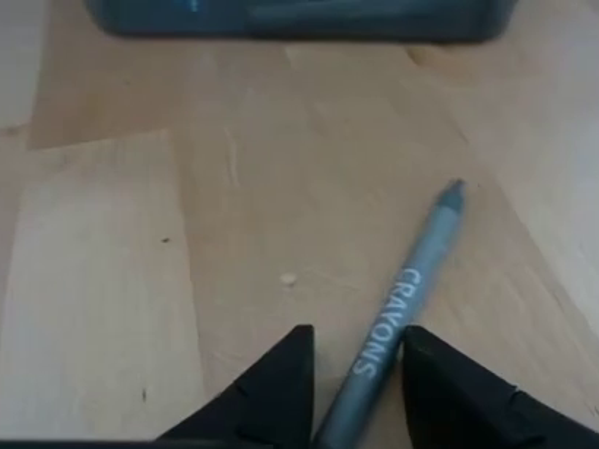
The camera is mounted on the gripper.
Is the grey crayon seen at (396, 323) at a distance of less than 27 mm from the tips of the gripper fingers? yes
